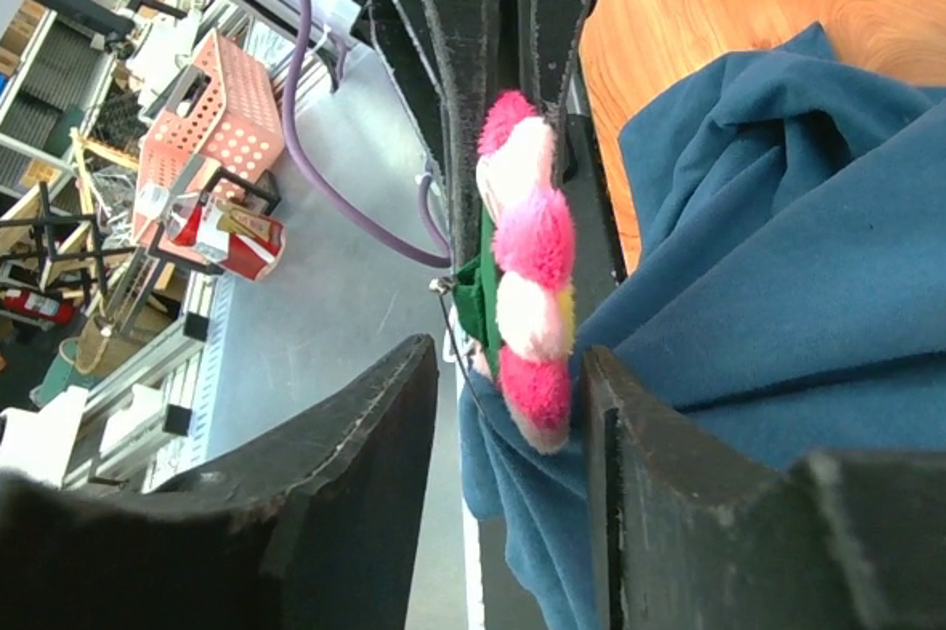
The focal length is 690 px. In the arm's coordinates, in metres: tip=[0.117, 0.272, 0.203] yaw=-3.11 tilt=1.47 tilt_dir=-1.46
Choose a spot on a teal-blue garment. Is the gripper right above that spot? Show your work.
Teal-blue garment: at (906, 233)
Going straight down, the gripper lands at: (506, 351)
Gap right in the image ~ 0.074 m
Gap up in the image ~ 0.036 m
Image right, in the arm's axes = (cos(yaw), sin(yaw)) = (cos(-3.11), sin(-3.11)) = (-1.000, -0.032)
Image up, in the arm's axes = (-sin(yaw), cos(yaw)) = (0.032, -1.000)
Move = gap right * image right + gap up * image up = 0.074 * (-1.000, -0.032) + 0.036 * (0.032, -1.000) = (-0.073, -0.038) m
New position = tip + move = (0.117, 0.272) + (-0.073, -0.038) = (0.044, 0.234) m
Length of the move = sqrt((-0.073)**2 + (-0.038)**2) = 0.082 m
Lined up (within 0.02 m)? 0.082 >= 0.02, so no
